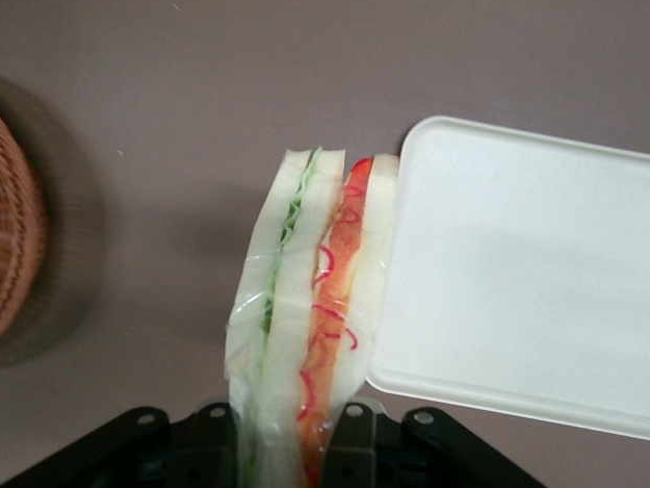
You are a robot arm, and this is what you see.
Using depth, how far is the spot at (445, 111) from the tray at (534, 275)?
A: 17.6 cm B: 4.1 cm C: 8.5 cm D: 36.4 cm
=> A
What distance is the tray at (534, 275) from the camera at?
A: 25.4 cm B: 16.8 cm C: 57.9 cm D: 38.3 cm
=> D
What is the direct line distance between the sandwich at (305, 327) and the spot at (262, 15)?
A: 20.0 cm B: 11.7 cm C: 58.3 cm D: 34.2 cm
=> D
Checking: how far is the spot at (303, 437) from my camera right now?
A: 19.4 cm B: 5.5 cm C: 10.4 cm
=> C
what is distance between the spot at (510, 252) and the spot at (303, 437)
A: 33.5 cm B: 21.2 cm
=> A
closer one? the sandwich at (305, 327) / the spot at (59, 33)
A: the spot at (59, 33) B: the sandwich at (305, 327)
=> B
